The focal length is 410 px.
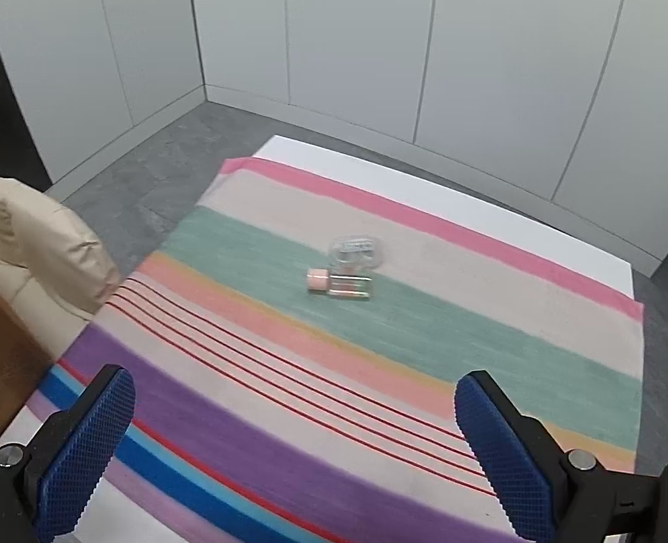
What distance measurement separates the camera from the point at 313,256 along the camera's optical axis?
424 millimetres

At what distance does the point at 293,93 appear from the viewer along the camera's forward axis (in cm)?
130.6

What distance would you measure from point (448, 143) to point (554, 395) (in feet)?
3.177

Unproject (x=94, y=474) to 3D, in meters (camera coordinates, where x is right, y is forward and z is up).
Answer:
(-0.055, 0.075, -0.049)

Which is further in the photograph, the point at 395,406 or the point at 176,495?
the point at 395,406

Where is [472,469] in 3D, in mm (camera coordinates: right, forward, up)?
(116, 290, -161)

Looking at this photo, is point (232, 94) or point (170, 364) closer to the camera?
point (170, 364)

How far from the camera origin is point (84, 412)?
0.078 metres

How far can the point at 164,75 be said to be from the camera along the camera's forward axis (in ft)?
4.187

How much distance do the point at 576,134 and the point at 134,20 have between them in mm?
1385

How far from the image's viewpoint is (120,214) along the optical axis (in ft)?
3.597

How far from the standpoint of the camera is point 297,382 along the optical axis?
0.335 meters

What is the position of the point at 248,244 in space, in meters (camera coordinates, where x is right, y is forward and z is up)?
(-0.091, 0.428, 0.029)

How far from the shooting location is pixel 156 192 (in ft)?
3.812

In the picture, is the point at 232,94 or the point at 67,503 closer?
the point at 67,503

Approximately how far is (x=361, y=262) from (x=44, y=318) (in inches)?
15.01

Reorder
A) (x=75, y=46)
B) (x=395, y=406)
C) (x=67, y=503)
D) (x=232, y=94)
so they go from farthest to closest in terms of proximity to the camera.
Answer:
(x=232, y=94)
(x=75, y=46)
(x=395, y=406)
(x=67, y=503)

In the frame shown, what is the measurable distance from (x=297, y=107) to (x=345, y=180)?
97.1cm

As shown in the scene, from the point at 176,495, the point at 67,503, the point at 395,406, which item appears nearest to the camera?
the point at 67,503

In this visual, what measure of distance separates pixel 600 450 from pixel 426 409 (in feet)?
0.603

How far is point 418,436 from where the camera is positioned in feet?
1.015

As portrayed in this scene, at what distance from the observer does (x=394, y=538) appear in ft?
0.837

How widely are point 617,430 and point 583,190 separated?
91.1 centimetres
